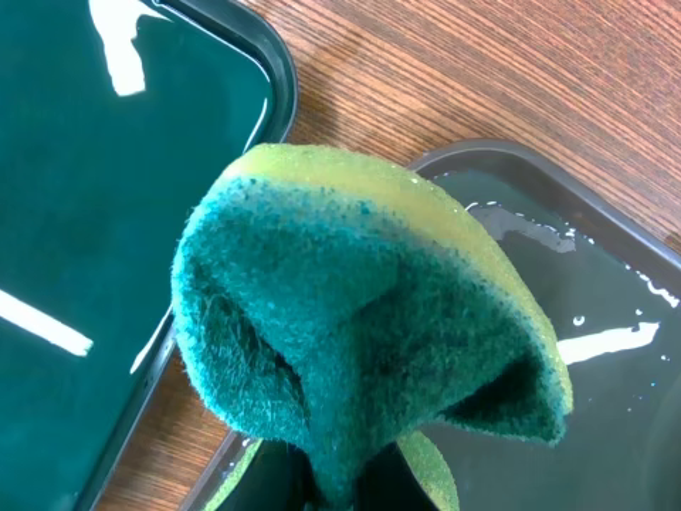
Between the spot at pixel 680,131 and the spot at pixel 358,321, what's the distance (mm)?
205 millimetres.
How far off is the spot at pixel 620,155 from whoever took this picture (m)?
0.202 metres.
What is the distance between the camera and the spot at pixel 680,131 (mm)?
201 millimetres.
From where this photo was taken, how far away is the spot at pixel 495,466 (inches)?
9.4 inches.
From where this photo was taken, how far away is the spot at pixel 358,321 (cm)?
7.2 centimetres.
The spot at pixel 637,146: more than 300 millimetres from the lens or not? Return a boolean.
False
